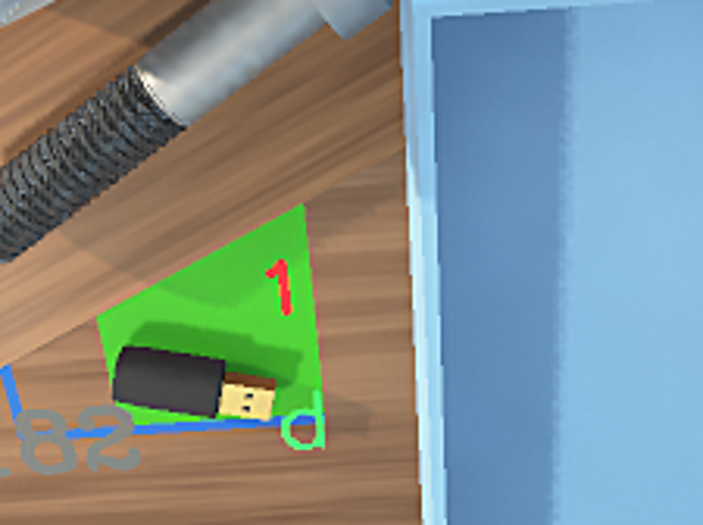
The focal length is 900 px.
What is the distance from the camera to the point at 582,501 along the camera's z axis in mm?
221

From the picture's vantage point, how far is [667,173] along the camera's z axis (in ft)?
0.612

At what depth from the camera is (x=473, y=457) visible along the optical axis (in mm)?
216

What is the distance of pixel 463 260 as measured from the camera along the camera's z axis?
195 millimetres

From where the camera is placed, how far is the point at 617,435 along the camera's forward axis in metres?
0.213

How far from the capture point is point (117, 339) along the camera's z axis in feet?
0.675

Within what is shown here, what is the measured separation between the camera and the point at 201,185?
0.190m

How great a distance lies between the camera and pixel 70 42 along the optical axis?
178 millimetres
